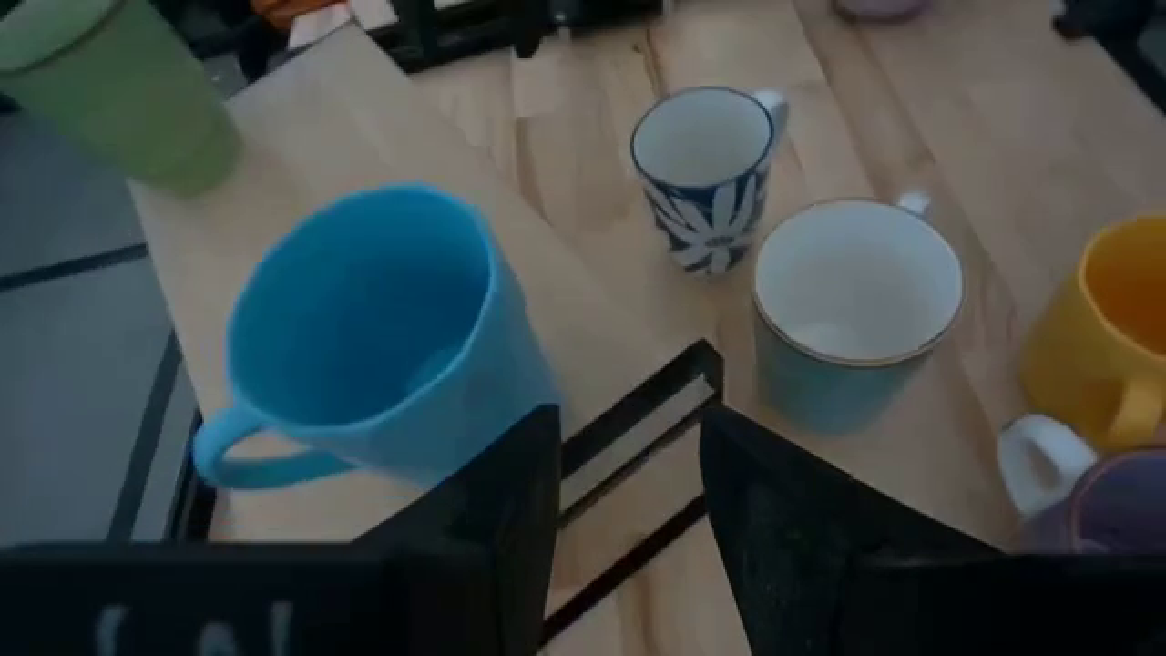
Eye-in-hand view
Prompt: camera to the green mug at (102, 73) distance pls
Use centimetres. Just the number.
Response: 31.1

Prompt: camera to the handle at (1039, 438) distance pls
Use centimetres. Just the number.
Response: 25.8

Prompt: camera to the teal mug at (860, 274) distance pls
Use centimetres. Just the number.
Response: 27.7

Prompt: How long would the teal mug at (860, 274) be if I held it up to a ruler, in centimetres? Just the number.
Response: 12.1

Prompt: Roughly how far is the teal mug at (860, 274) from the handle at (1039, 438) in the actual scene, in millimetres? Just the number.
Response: 104

